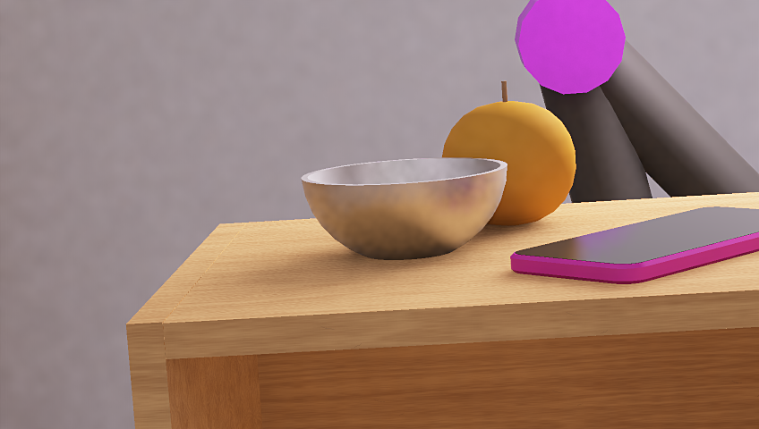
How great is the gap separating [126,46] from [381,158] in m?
0.683

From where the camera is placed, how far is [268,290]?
30.41 inches

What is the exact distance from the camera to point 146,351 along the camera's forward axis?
717 mm

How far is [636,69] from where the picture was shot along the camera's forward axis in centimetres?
139.6

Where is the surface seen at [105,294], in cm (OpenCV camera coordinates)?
(-63.2, 18.5, 424.0)

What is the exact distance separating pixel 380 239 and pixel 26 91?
3.560 m

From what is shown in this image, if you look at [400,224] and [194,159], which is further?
[194,159]

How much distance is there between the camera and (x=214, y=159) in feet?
13.224

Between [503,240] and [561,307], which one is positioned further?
[503,240]

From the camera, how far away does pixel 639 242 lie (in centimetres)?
77.8

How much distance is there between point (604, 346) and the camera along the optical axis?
974 mm

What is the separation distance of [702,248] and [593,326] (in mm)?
77

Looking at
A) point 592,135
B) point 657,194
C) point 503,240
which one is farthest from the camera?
point 657,194

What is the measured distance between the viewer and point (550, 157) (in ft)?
2.876

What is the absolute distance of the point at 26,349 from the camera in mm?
4383

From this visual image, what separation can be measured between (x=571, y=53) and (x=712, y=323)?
0.689 m

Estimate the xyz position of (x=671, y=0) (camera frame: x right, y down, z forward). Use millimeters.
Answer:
(550, -403, 3460)
